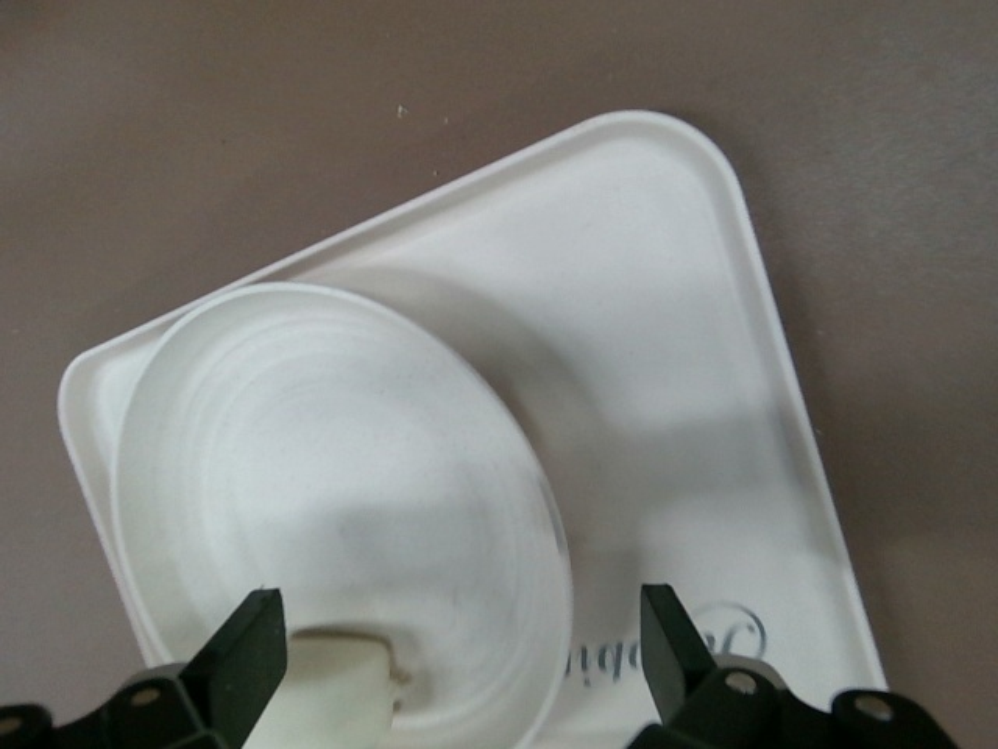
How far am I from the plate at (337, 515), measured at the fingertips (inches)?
3.8 inches.
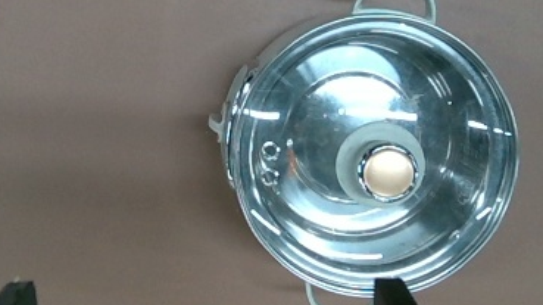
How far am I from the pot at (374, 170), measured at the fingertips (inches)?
11.0 inches.
